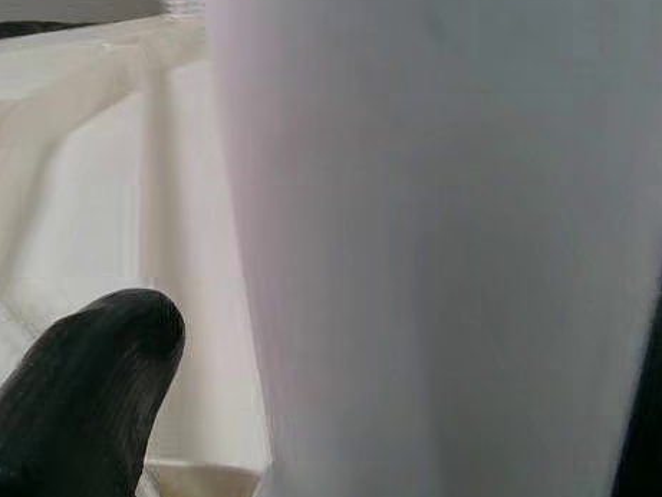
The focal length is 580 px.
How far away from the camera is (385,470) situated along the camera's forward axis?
0.058 m

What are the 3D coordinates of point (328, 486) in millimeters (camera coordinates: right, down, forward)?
(0, 25, 61)

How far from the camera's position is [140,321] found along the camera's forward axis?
80 millimetres

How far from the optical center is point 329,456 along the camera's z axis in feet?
0.195

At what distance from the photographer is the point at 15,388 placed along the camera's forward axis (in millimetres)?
63

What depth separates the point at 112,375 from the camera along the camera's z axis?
6.9 centimetres

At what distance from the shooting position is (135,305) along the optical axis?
0.083m

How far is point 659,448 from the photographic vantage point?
6.3 cm

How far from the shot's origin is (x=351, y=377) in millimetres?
56

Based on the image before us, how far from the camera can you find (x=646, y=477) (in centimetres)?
6.3

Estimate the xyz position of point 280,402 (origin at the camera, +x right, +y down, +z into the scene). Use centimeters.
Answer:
(-0.5, 1.6, 6.1)

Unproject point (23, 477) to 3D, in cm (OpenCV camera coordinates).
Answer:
(-3.1, 2.3, 5.6)
